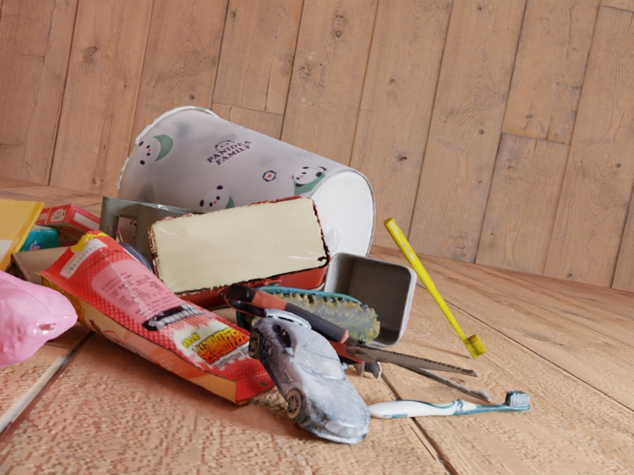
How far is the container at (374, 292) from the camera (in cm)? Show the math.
Edge pixels: (324, 288), (410, 307)
Actual size ≈ 10.0 cm
Size in the image = √((410 − 324)² + (307 − 288)²) = 88 px
Focal length ≈ 780 px
Depth = focal length × actual size ÷ size in the image = 780 × 10.0 ÷ 88 = 88.6 cm
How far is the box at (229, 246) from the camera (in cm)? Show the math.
Edge pixels: (154, 270), (326, 241)
Actual size ≈ 17.0 cm
Size in the image = √((326 − 154)² + (270 − 241)²) = 174 px
Depth = focal length × actual size ÷ size in the image = 780 × 17.0 ÷ 174 = 76.2 cm
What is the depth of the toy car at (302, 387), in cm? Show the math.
Edge pixels: (271, 317), (349, 444)
Actual size ≈ 9.9 cm
Size in the image = √((349 − 271)² + (444 − 317)²) = 149 px
Depth = focal length × actual size ÷ size in the image = 780 × 9.9 ÷ 149 = 51.8 cm
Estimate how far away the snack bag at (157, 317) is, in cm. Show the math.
Edge pixels: (62, 253), (264, 392)
Actual size ≈ 18.9 cm
Size in the image = √((264 − 62)² + (392 − 253)²) = 245 px
Depth = focal length × actual size ÷ size in the image = 780 × 18.9 ÷ 245 = 60.2 cm
